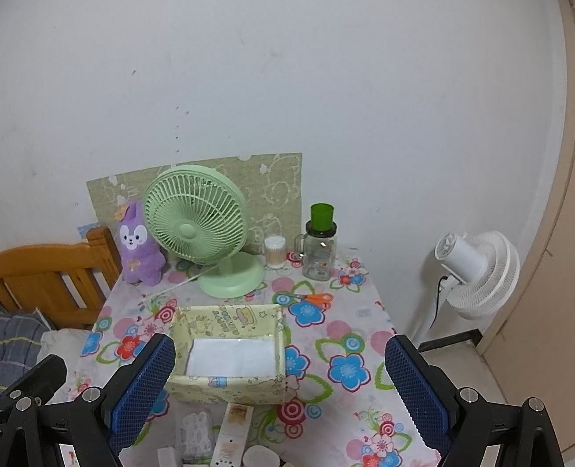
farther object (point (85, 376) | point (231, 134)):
Point (231, 134)
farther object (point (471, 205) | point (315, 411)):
Point (471, 205)
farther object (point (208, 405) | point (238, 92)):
Point (238, 92)
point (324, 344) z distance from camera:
19.9 in
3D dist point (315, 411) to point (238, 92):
26.1 in
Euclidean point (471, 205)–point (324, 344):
27.5 in
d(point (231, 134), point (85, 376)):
25.5 in
